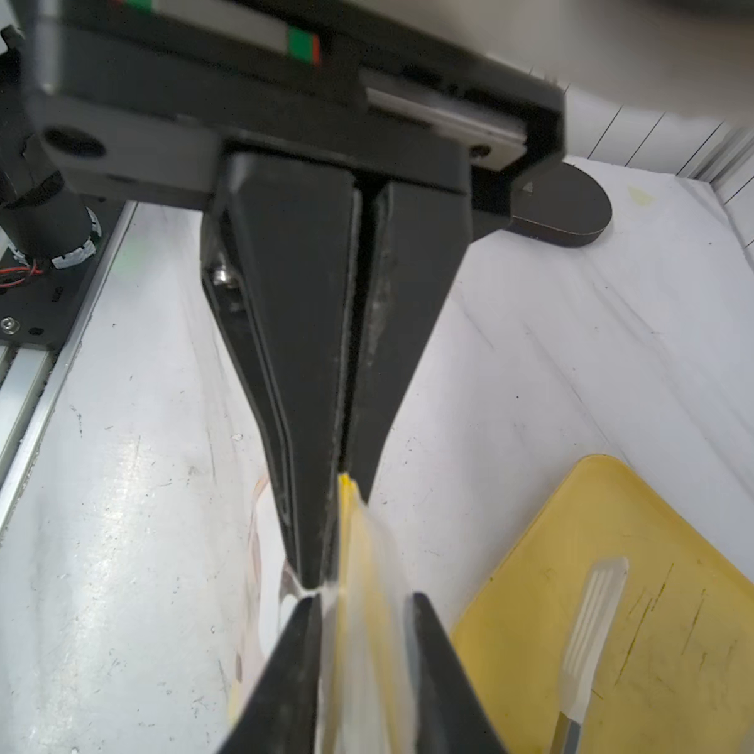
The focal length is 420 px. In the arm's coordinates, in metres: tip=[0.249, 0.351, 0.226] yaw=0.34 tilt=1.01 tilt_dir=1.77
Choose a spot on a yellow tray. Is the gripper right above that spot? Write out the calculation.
Yellow tray: at (707, 661)
Spot straight below the gripper: (364, 618)
Error right in the picture ≈ 0.293 m
Error up in the picture ≈ -0.015 m
Picture right, in the arm's axes = (cos(yaw), sin(yaw)) = (cos(0.34), sin(0.34)) = (0.943, 0.333)
Picture up, in the arm's axes = (-sin(yaw), cos(yaw)) = (-0.333, 0.943)
Move = error right * picture right + error up * picture up = 0.293 * (0.943, 0.333) + (-0.015) * (-0.333, 0.943) = (0.281, 0.083) m
Target = tip + move = (0.249, 0.351) + (0.281, 0.083) = (0.530, 0.434) m
Distance to move = sqrt(0.281^2 + 0.083^2) = 0.293 m
Lined up (within 0.02 m)? 0.293 >= 0.02, so no
